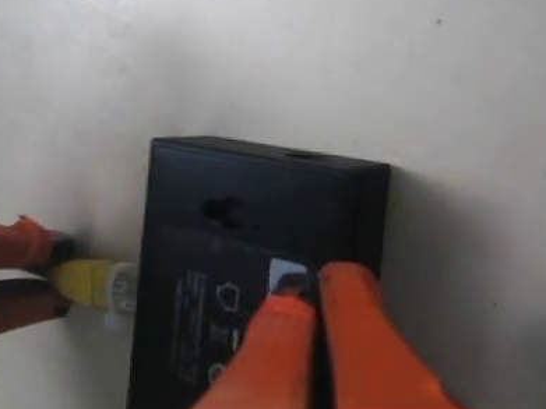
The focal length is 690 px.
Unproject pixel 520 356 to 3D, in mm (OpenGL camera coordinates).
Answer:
(53, -32, -148)

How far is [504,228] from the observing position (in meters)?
0.147

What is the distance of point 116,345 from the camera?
21.5 cm

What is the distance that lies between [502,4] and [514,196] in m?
0.041

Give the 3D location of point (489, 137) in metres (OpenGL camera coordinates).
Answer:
(0.047, 0.014, -0.147)

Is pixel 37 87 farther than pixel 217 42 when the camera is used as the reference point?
Yes

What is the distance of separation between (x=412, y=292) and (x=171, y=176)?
0.063 meters

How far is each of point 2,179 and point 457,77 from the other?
0.161 metres

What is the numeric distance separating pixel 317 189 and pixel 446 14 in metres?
0.049

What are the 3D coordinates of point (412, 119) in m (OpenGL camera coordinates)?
(0.032, 0.020, -0.156)

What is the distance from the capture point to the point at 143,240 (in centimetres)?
17.3

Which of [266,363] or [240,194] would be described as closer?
[266,363]

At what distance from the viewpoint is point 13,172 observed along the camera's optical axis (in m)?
0.236

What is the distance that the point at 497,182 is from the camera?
14.7cm

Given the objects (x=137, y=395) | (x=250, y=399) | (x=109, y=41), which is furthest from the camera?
(x=109, y=41)

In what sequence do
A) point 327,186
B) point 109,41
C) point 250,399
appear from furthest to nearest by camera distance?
point 109,41
point 327,186
point 250,399

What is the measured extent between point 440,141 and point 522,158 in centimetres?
1.9

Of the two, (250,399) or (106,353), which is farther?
(106,353)

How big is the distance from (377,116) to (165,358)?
0.252 ft

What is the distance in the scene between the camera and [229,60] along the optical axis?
0.601 feet

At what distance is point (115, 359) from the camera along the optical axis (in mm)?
216

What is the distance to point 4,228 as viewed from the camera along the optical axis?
200 millimetres

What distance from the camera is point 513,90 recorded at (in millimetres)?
143
